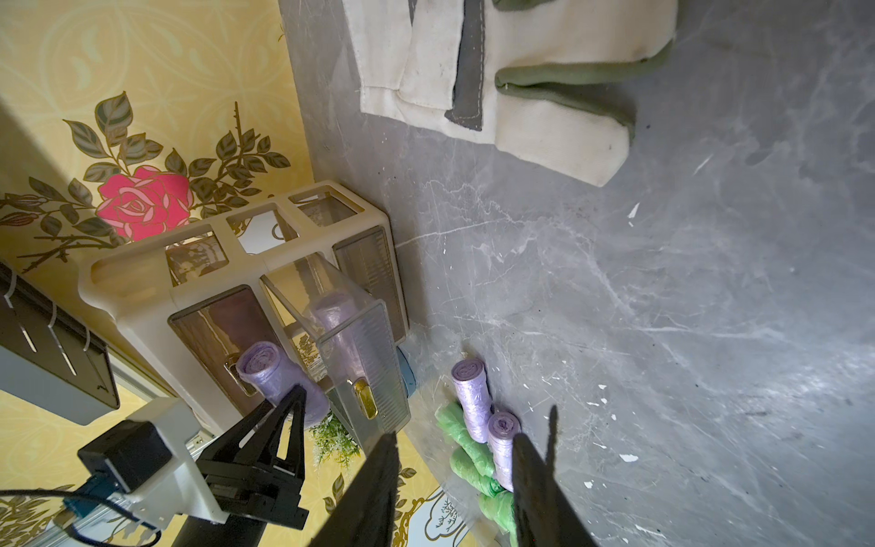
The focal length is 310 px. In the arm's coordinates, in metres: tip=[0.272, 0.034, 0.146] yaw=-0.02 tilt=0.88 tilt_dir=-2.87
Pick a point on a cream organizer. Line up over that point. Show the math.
Cream organizer: pixel (280, 270)
Going straight down, the gripper lands at: (649, 261)
Offset right in the image ≈ -0.273 m
Offset up in the image ≈ -0.102 m
Image right, in the arm's axes = (cos(yaw), sin(yaw)) = (cos(-0.02), sin(-0.02)) = (1.000, -0.020)
Image up, in the arm's axes = (-sin(yaw), cos(yaw)) = (0.020, 1.000)
Move = offset right · image right + offset up · image up = -0.273 · (1.000, -0.020) + (-0.102) · (0.020, 1.000) = (-0.275, -0.097) m
Goal = tip + move = (0.272, 0.034) + (-0.275, -0.097) = (-0.003, -0.063) m
Distance to move = √((-0.275)² + (-0.097)²) = 0.292 m
Already lined up (within 0.02 m)? 0.292 ≥ 0.02, so no
